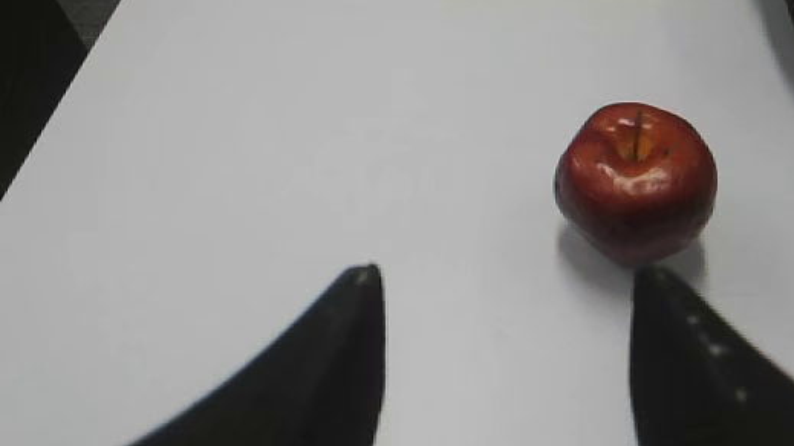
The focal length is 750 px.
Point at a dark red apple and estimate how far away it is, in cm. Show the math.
Location: (634, 177)
Endpoints: (582, 125), (695, 237)
Size in pixels = √((695 - 582)² + (237 - 125)²) = 159 px
Actual size ≈ 7.0 cm
Depth = focal length × actual size / size in pixels = 750 × 7.0 / 159 = 33.0 cm
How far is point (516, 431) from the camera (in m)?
0.322
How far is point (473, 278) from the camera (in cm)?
36.7
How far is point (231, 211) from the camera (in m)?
0.393
